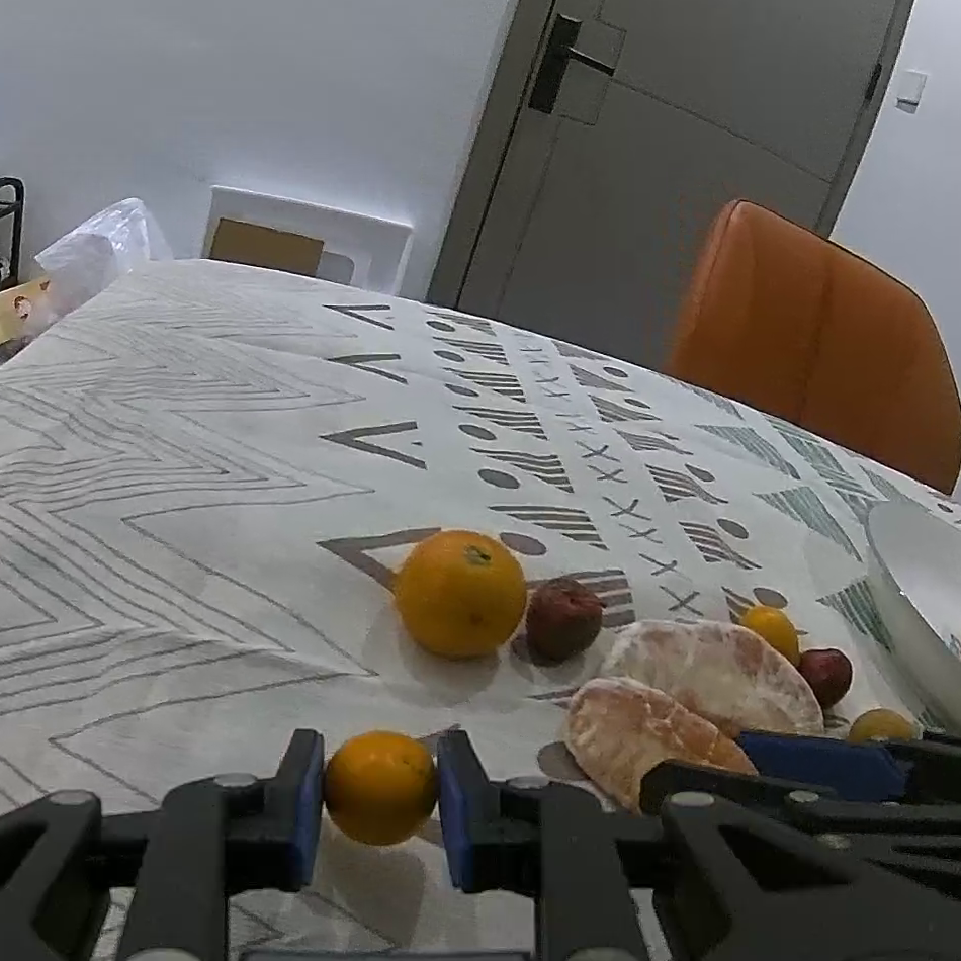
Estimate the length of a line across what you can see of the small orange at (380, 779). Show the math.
True span ≈ 2.2 cm
Opposite edges: (380, 730), (380, 847)
Span in the image = 847 - 730 = 117 px
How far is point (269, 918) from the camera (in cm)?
14.2
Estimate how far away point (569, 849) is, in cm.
8.4
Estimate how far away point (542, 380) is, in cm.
43.2
